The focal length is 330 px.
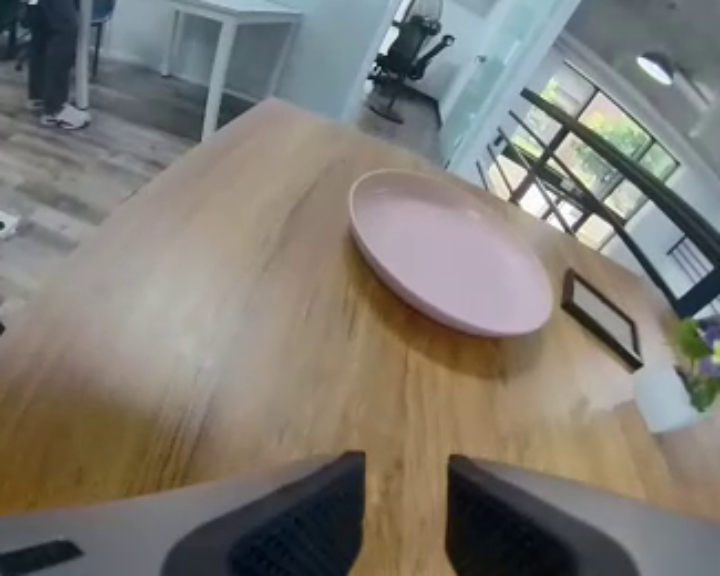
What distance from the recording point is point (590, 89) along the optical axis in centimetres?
406.3

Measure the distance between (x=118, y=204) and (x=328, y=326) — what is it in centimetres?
148.0

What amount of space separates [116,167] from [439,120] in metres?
3.90

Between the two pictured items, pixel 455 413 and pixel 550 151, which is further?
pixel 550 151

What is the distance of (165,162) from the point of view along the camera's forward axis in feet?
5.14

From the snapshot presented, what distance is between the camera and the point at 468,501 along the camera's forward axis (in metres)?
0.09

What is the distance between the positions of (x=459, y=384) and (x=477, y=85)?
3237 mm

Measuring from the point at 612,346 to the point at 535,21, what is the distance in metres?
2.64

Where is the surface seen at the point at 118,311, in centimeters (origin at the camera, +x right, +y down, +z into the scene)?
(-15.7, 1.4, 19.8)

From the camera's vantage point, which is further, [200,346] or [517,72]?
[517,72]

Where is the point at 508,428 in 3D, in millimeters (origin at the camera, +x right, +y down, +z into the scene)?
(117, 114, 239)

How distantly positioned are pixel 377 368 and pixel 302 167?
271 mm

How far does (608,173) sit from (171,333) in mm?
6455

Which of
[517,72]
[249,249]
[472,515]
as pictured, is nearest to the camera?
[472,515]

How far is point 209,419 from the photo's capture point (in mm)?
177

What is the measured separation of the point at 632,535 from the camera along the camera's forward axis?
0.05 metres

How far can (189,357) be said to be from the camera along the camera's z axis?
0.20 m

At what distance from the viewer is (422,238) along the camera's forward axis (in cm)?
37.4

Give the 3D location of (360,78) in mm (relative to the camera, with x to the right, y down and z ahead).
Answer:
(-32, -1529, 2248)

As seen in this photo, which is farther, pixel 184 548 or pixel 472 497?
pixel 472 497

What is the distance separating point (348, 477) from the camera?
3.77 inches

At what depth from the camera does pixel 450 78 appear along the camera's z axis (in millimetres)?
4330

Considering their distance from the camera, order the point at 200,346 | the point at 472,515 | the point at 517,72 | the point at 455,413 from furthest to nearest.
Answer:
the point at 517,72
the point at 455,413
the point at 200,346
the point at 472,515
